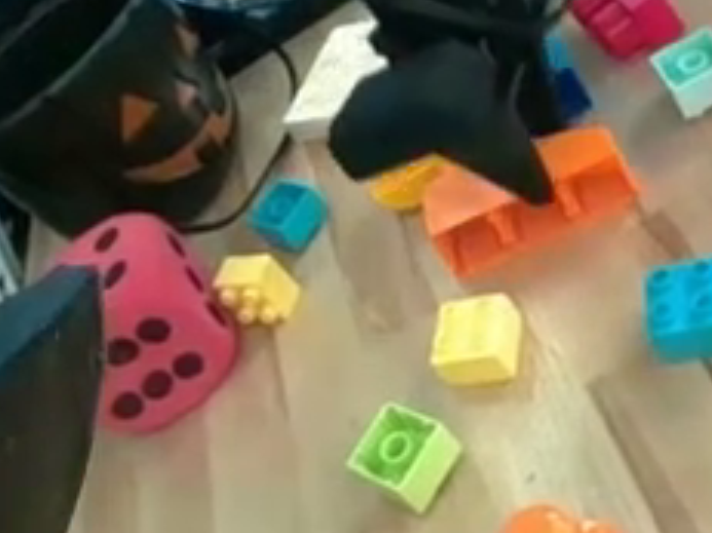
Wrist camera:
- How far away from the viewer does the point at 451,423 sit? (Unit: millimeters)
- 435 millimeters.
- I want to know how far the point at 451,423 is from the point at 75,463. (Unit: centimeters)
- 34.6 centimeters.
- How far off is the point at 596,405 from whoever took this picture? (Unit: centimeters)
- 40.3 centimeters.
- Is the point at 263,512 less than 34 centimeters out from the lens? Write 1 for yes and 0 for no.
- 0
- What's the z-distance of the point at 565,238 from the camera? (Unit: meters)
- 0.465 meters.
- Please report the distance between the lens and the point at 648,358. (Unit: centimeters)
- 40.3 centimeters.
